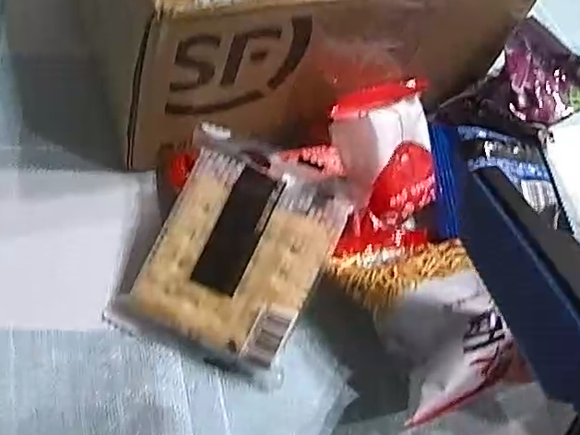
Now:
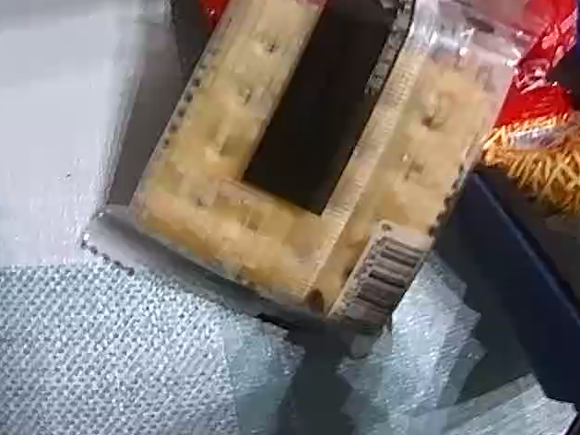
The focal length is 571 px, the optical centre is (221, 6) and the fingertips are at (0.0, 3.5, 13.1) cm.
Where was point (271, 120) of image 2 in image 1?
[204, 248]
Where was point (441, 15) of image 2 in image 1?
[300, 191]
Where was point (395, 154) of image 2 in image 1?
[272, 265]
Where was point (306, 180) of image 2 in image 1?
[225, 279]
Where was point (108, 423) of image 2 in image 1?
[112, 419]
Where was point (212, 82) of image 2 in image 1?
[173, 229]
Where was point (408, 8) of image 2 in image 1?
[280, 188]
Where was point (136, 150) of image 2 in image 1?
[134, 266]
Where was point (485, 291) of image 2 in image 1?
[357, 357]
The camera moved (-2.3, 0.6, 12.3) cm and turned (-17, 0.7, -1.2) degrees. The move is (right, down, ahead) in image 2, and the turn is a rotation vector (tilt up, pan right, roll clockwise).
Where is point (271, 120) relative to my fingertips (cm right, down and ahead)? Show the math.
In image 1: (204, 248)
Lens distortion: significant, but it mostly cancels in the depth
Without the rotation = (204, 248) rotated by (17, -0.7, 1.2) degrees = (195, 65)
Disparity in x = 195 − 271 = -76 px
Pixels from centre = 195 − 221 = -26 px
Depth = (focal length × move right − pixels from centre × move ahead) / disparity = (571 × (-2.3) − (-26) × 12.3) / (-76) = (-1313.3 − (-319.8)) / (-76) = -993.5 / (-76) = 13.1 cm
Right of the camera = (x − centre x) × depth / focal length = (271 − 221) × 13.1 / 571 = 1.1 cm
Down from the camera = (y − centre y) × depth / focal length = (120 − 6) × 13.1 / 571 = 2.6 cm
From the fingertips = (right, down, depth) − fingertips = (1.1, 2.6, 13.1) − (0.0, 3.5, 13.1) = (1.1, -0.9, 0.0) cm
Would the fingertips close on that exact spot? yes
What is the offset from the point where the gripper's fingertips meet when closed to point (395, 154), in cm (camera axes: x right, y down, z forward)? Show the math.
In image 1: (272, 265)
Lens distortion: significant, but it mostly cancels in the depth
Without the rotation = (272, 265) rotated by (17, -0.7, 1.2) degrees = (258, 81)
Disparity in x = 258 − 395 = -137 px
Pixels from centre = 258 − 221 = 37 px
Depth = (focal length × move right − pixels from centre × move ahead) / disparity = (571 × (-2.3) − 37 × 12.3) / (-137) = (-1313.3 − 455.1) / (-137) = -1768.4 / (-137) = 12.9 cm
Right of the camera ≈ 4.1 cm
Down from the camera ≈ 3.5 cm
From the fingertips = (right, down, depth) − fingertips = (4.1, 3.5, 12.9) − (0.0, 3.5, 13.1) = (4.1, 0.0, -0.2) cm
Would the fingertips close on that exact spot? maybe
